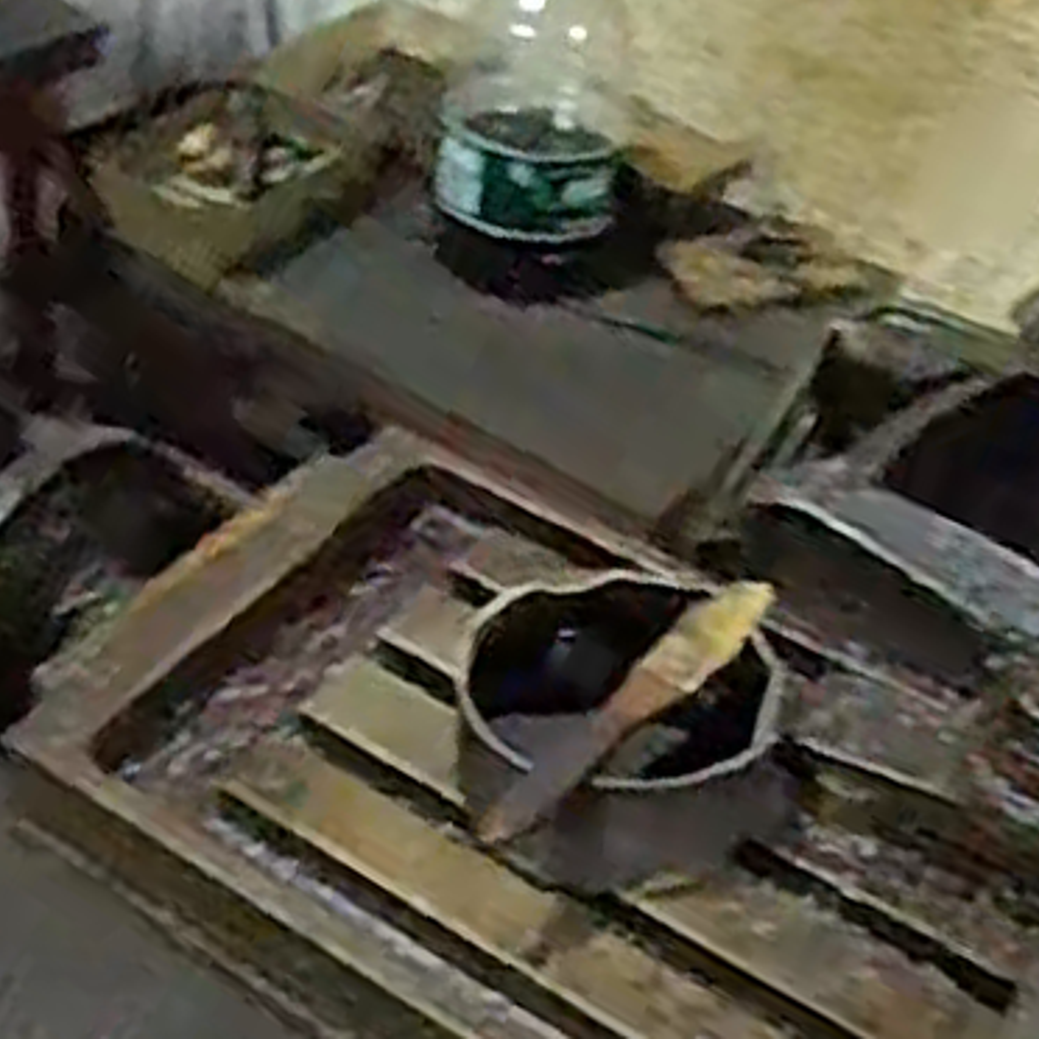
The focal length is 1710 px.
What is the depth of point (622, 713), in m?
0.579
